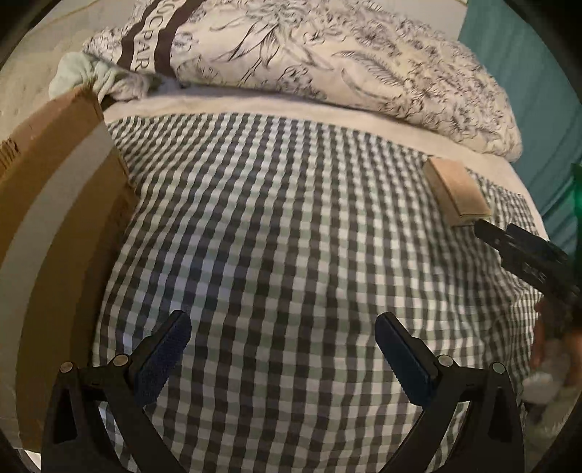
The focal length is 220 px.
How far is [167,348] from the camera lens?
0.077 meters

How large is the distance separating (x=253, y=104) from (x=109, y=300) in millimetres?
361

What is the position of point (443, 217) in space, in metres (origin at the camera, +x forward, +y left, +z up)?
(0.235, -0.209, 0.042)

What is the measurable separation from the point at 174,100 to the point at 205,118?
165 mm

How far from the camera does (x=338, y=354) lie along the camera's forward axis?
15.1 centimetres

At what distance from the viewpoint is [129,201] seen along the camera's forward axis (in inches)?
7.50

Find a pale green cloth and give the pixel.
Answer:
(72, 72)

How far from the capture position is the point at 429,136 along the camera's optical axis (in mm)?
339

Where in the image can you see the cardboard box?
[54, 203]

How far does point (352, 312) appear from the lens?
16.9 centimetres

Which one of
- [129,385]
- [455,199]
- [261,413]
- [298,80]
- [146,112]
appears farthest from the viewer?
[146,112]

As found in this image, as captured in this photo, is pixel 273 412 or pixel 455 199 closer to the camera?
pixel 273 412

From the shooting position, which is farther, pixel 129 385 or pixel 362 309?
pixel 362 309

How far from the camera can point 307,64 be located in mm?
251

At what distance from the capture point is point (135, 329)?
0.478 feet

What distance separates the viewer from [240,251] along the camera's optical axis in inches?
7.39

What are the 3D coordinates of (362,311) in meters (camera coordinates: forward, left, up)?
(0.170, -0.065, -0.050)

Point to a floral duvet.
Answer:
(309,55)

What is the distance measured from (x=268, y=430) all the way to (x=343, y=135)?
349mm

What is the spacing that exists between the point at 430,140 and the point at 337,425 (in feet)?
1.552
